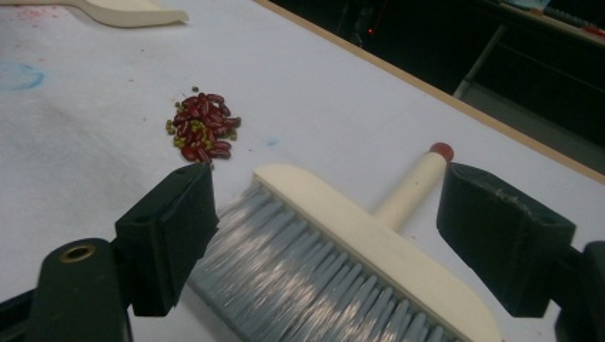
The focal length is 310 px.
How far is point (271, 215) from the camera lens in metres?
0.200

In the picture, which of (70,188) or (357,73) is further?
(357,73)

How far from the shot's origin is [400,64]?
6.004 feet

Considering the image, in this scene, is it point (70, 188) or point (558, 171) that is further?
point (558, 171)

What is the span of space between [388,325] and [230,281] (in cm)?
8.5

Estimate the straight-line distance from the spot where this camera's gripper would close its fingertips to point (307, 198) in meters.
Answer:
0.092

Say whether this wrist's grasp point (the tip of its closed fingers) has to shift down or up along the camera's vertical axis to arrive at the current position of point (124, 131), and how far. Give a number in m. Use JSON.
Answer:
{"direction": "up", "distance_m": 0.035}

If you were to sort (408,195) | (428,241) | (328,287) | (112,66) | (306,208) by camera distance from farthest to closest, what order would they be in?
(112,66), (408,195), (428,241), (306,208), (328,287)

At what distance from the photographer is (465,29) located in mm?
1490

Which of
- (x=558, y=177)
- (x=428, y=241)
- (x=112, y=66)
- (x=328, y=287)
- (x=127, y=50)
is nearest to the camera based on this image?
(x=328, y=287)

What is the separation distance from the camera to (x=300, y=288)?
0.167 m

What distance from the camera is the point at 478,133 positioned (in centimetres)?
37.3

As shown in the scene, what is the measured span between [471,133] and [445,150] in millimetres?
116

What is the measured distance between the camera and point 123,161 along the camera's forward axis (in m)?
0.202

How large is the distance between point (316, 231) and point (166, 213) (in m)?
0.136

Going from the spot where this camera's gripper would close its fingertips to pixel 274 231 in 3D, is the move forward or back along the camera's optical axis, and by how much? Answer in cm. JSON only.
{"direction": "forward", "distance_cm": 7.8}

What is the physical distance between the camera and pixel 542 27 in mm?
886

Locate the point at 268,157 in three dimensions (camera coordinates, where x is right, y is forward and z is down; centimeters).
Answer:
(-2.6, 24.3, -1.0)

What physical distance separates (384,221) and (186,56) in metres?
0.267

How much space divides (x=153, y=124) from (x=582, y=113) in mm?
1712

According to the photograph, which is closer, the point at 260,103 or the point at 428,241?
the point at 428,241

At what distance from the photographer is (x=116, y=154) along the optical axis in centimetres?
20.4

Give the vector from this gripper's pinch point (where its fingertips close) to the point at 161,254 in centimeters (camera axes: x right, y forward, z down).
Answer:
(-3.9, -4.6, 1.1)

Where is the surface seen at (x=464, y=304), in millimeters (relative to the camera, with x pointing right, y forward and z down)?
(92, 175, 76)

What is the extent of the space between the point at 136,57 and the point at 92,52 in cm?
3.7

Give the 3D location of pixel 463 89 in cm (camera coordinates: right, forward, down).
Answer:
(80.6, 154.5, -41.0)

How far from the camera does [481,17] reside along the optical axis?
3.187ft
